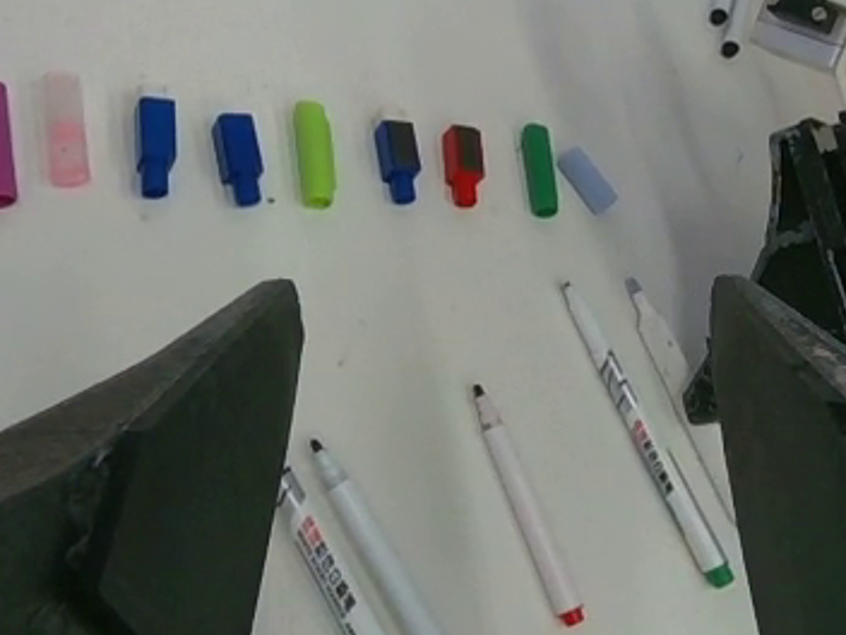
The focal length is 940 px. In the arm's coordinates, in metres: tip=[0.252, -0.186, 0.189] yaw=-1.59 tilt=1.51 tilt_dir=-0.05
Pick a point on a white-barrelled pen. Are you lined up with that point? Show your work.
White-barrelled pen: pixel (546, 559)
Going straight down, the gripper lands at: (203, 551)
Error right in the picture ≈ 0.114 m
Error up in the picture ≈ 0.010 m
Picture right, in the arm's axes = (cos(yaw), sin(yaw)) = (cos(-1.59), sin(-1.59)) = (-0.019, -1.000)
Picture up, in the arm's axes = (-sin(yaw), cos(yaw)) = (1.000, -0.019)
Move = error right × picture right + error up × picture up = 0.114 × (-0.019, -1.000) + 0.010 × (1.000, -0.019) = (0.008, -0.114) m
New position = tip + move = (0.252, -0.186) + (0.008, -0.114) = (0.260, -0.300) m
Length of the move = √(0.008² + (-0.114)²) = 0.114 m
Lined up (within 0.02 m)? 0.114 ≥ 0.02, so no
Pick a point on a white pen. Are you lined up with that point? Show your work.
White pen: pixel (659, 463)
Going straight down, the gripper lands at: (203, 551)
Error right in the picture ≈ 0.164 m
Error up in the picture ≈ 0.051 m
Picture right, in the arm's axes = (cos(yaw), sin(yaw)) = (cos(-1.59), sin(-1.59)) = (-0.019, -1.000)
Picture up, in the arm's axes = (-sin(yaw), cos(yaw)) = (1.000, -0.019)
Move = error right × picture right + error up × picture up = 0.164 × (-0.019, -1.000) + 0.051 × (1.000, -0.019) = (0.048, -0.165) m
New position = tip + move = (0.252, -0.186) + (0.048, -0.165) = (0.300, -0.351) m
Length of the move = √(0.048² + (-0.165)²) = 0.172 m
Lined up (within 0.02 m)? 0.172 ≥ 0.02, so no
